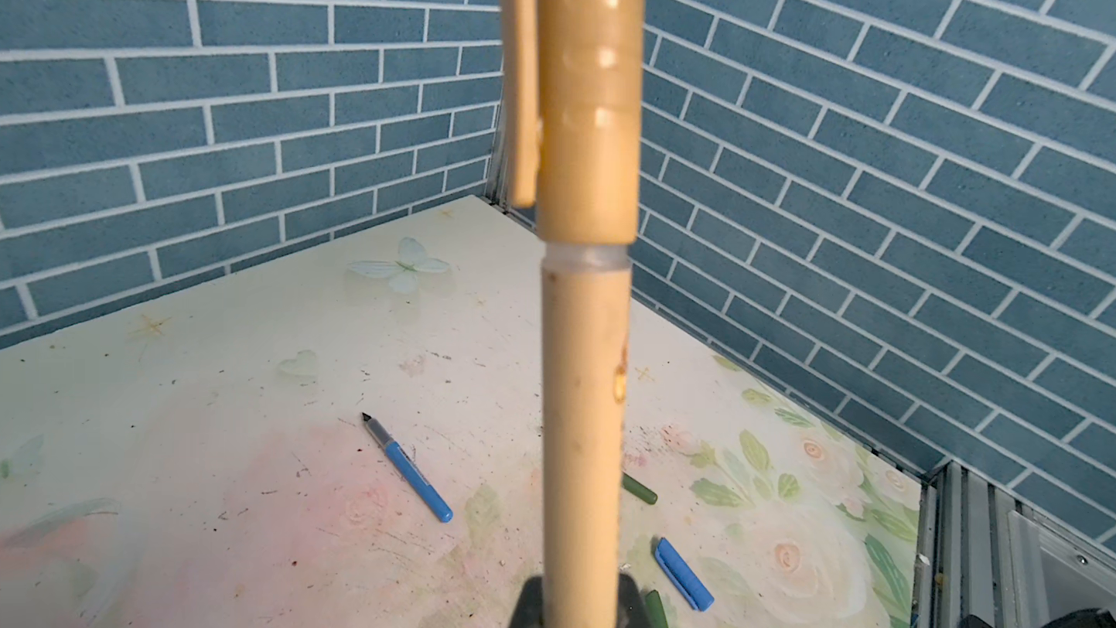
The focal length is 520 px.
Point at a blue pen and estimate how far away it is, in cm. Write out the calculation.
Position in the image: (401, 461)
Edge pixels: (363, 413), (450, 521)
Span in pixels = sqrt((450 - 363)^2 + (521 - 413)^2) = 139 px
Physical span ≈ 11.9 cm
Depth = focal length * physical span / span in pixels = 520 * 11.9 / 139 = 44.5 cm
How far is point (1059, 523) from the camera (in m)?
0.595
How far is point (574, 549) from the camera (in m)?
0.071
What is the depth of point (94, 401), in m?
0.410
